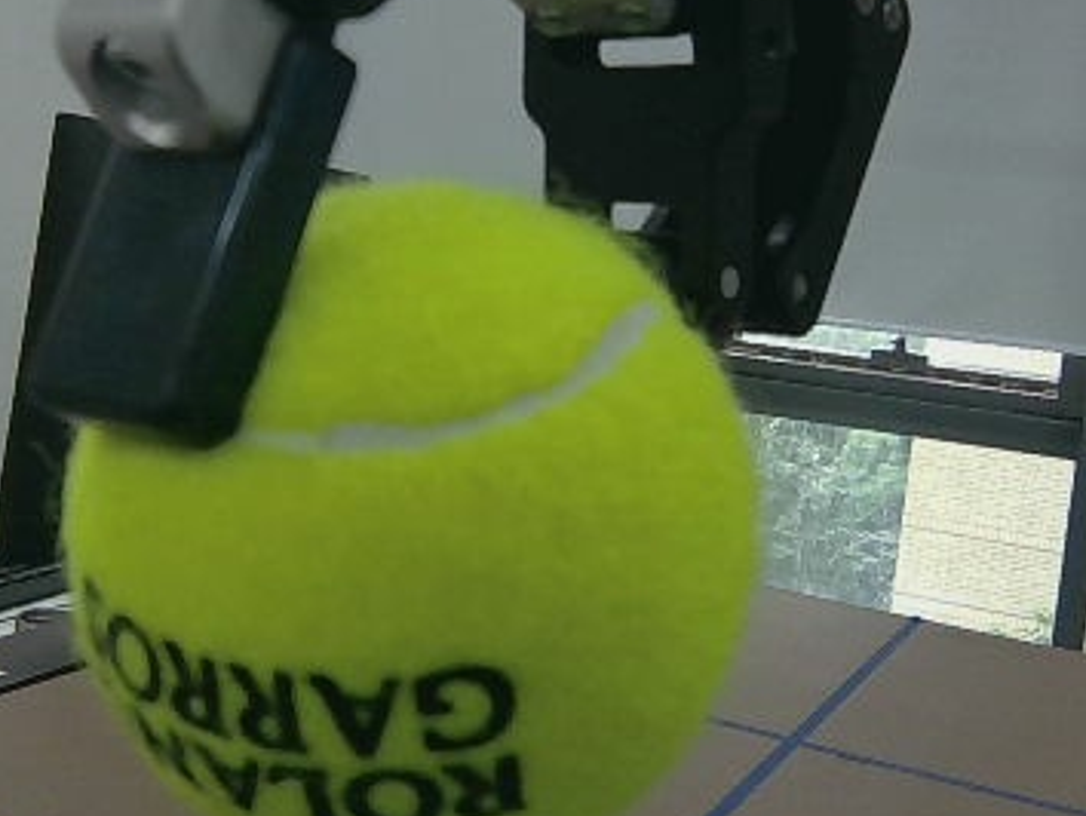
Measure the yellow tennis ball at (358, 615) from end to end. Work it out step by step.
True size ≈ 6.1 cm
Edge pixels: (180, 790), (672, 310)
Apparent size = √((672 − 180)² + (790 − 310)²) = 687 px
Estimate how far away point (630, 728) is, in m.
0.123
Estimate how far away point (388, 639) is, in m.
0.114
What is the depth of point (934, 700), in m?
1.017
